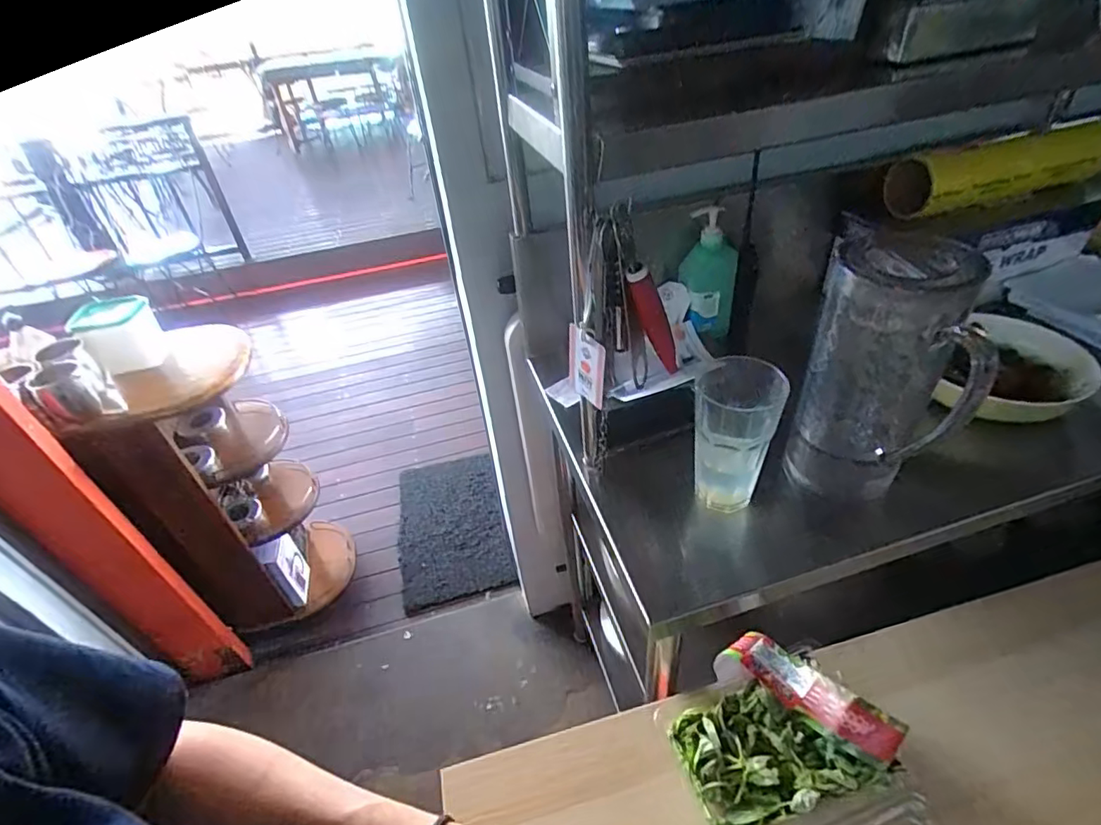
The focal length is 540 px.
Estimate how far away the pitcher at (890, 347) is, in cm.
51.6
